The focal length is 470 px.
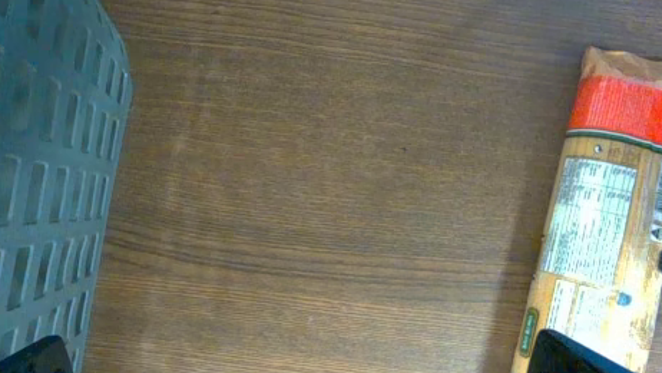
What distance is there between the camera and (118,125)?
0.324 metres

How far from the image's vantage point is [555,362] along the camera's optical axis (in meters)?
0.088

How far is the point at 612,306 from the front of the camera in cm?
31.2

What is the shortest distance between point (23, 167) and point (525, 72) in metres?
0.335

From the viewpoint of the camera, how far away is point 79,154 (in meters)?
0.264

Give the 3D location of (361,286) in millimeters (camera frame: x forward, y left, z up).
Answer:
(341, -22, -73)

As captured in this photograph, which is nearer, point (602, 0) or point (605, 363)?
point (605, 363)

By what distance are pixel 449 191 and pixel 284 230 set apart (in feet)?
0.410

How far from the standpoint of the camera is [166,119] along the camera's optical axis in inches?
13.47

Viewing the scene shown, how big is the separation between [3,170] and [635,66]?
39.3cm

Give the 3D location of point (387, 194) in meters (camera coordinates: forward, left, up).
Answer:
(0.347, -0.041, -0.006)

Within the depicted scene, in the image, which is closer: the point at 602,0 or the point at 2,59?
the point at 2,59

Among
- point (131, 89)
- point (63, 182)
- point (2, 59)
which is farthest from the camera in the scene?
point (131, 89)

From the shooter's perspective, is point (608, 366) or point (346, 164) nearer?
point (608, 366)

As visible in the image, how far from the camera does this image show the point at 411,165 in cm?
35.0

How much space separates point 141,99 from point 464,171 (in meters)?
0.248

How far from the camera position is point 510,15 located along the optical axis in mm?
363

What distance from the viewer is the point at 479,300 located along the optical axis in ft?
1.133

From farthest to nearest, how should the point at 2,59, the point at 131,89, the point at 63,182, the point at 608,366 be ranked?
the point at 131,89
the point at 63,182
the point at 2,59
the point at 608,366

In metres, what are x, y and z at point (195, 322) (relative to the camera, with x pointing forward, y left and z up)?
(0.332, 0.099, -0.099)

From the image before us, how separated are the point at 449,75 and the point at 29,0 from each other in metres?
0.273

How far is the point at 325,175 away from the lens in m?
0.345

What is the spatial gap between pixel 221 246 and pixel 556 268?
235mm
